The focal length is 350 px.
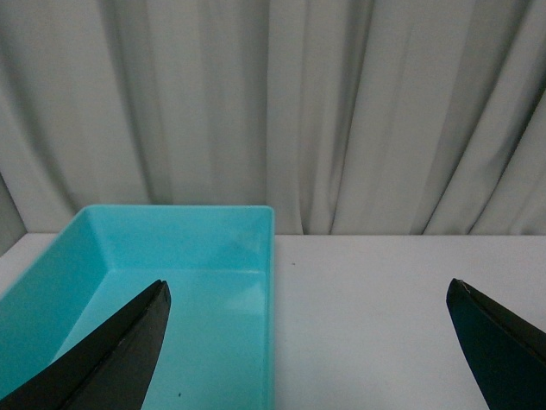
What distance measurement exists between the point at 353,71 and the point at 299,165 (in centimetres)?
13.3

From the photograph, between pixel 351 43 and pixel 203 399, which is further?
pixel 351 43

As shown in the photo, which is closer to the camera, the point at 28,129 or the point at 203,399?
the point at 203,399

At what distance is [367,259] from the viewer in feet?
1.68

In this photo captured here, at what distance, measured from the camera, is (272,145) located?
0.44 m

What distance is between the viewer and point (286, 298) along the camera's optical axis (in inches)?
17.36

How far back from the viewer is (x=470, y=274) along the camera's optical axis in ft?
1.60

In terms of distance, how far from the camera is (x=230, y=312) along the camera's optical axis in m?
0.42

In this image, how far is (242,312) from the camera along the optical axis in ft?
1.37

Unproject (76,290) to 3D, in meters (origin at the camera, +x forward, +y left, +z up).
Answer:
(0.399, 0.231, -0.100)

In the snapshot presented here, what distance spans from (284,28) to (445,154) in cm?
27.1

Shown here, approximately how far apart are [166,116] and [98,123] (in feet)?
0.28

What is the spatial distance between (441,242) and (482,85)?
0.24 metres

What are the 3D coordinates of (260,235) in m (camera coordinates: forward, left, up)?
(0.430, 0.016, -0.038)

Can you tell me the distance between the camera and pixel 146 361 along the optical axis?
0.09m

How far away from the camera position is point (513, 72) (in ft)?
1.30

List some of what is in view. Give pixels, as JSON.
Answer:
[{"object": "bin", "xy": [196, 258]}]

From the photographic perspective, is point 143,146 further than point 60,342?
Yes
